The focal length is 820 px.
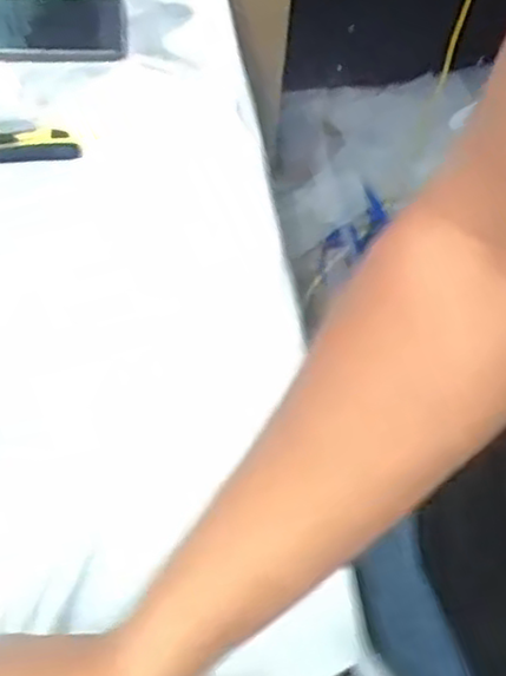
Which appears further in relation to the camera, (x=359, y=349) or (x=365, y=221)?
(x=365, y=221)

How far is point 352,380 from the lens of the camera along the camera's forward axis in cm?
32.5

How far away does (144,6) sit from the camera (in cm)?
74.1

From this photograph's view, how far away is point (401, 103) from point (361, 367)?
4.883 feet

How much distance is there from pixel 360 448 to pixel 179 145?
0.42 meters

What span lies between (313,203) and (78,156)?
39.54 inches

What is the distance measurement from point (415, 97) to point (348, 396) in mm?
1519

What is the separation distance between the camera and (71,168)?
652 millimetres

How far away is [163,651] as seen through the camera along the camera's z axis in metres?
0.35

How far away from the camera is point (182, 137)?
0.68 metres

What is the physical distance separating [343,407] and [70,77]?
49.0cm

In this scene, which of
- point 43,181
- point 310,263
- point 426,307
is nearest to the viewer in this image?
point 426,307

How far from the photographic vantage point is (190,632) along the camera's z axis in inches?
13.53

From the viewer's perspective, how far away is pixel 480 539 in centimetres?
44.0

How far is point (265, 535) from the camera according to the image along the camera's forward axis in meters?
0.34

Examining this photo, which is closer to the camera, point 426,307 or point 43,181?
point 426,307

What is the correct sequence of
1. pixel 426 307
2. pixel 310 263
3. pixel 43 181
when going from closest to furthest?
pixel 426 307, pixel 43 181, pixel 310 263

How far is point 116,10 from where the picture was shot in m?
0.73

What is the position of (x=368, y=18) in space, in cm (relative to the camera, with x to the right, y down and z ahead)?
(23.2, -64.1, 163.0)

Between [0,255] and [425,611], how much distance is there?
442 mm

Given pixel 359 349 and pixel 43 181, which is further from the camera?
pixel 43 181

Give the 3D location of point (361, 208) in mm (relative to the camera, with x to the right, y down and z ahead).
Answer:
(216, -259, 1632)

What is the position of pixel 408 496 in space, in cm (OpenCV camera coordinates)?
(6.5, 6.6, 34.7)
